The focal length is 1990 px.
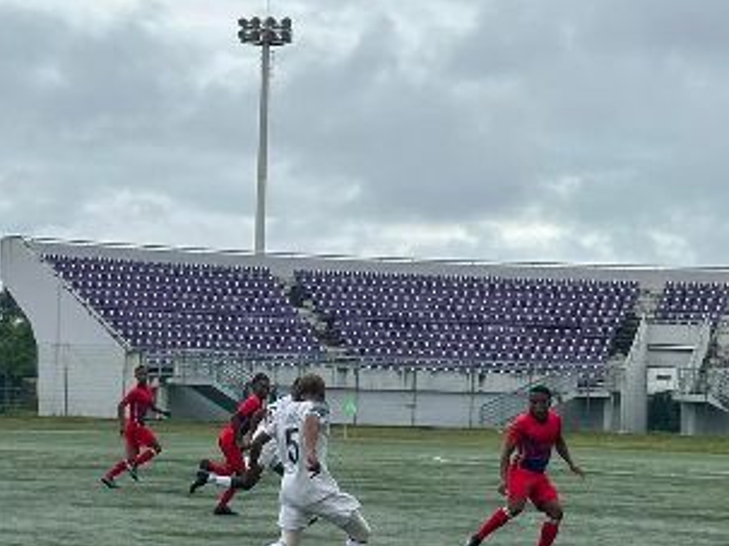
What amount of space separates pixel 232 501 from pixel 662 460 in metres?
25.4

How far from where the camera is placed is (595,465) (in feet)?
157

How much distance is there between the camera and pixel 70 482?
3391 cm

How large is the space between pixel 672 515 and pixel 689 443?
4054 cm

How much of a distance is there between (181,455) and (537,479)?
90.9 feet

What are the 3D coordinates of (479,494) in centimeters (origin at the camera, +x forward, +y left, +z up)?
(3417, -199, -382)

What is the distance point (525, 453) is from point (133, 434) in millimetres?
13081

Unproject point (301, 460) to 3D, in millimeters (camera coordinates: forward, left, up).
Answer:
(15691, 496, -1488)

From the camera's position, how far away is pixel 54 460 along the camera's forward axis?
4234cm

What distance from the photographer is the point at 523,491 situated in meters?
20.5

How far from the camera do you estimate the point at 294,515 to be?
1582 cm

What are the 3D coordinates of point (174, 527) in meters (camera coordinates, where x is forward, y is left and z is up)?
(24.49, 2.36, -3.16)

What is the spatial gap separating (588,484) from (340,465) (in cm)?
843

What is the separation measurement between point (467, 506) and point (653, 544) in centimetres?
689

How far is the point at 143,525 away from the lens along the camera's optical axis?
24.7 metres

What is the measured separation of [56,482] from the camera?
33.8 metres

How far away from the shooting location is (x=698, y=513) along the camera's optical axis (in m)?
30.7

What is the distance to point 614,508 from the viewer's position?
102 ft
